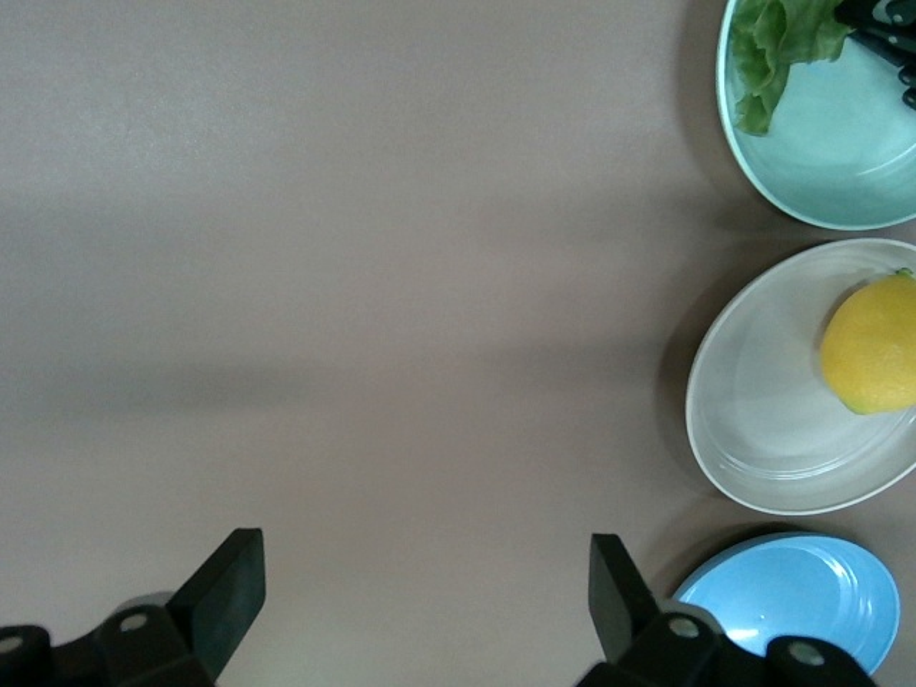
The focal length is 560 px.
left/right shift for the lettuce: 18.1cm right.
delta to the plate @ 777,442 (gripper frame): 23.8cm right, 2.6cm down and 23.4cm forward.
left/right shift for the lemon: 25.0cm right.
